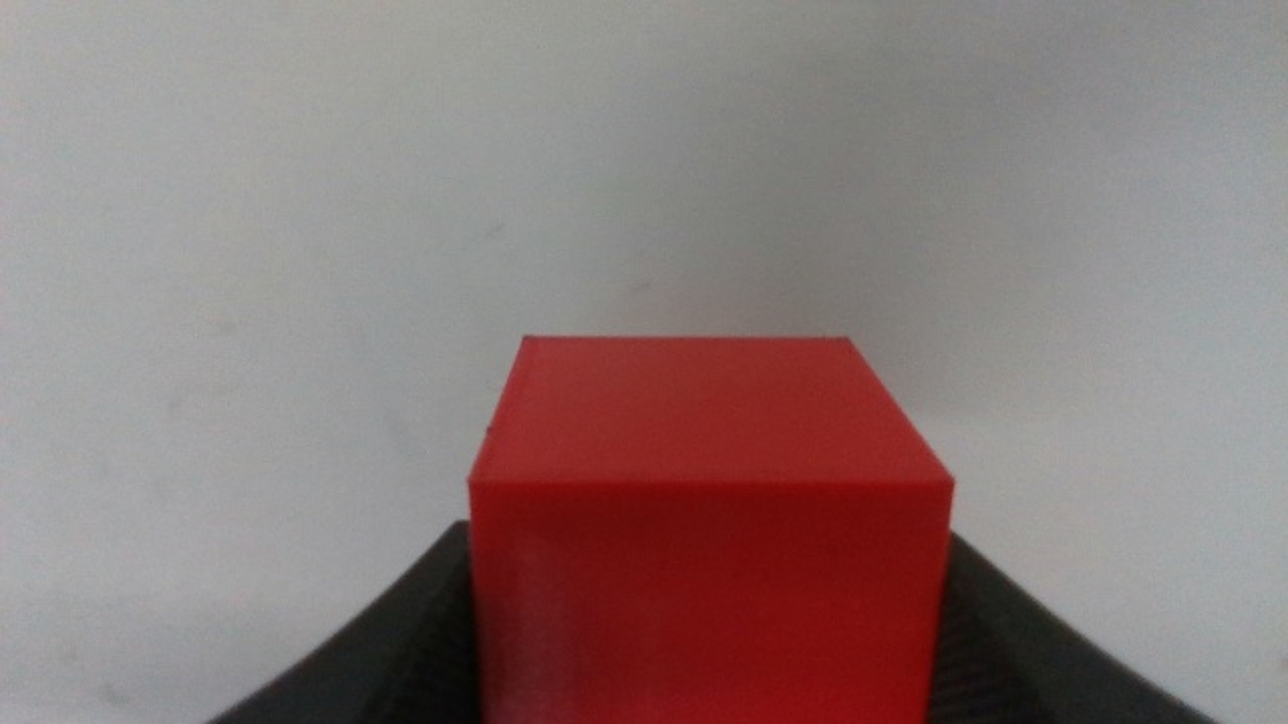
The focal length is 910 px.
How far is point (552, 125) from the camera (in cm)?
17.0
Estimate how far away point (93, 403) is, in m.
0.18
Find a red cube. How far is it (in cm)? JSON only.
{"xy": [713, 483], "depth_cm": 9.9}
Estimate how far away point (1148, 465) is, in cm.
17.6
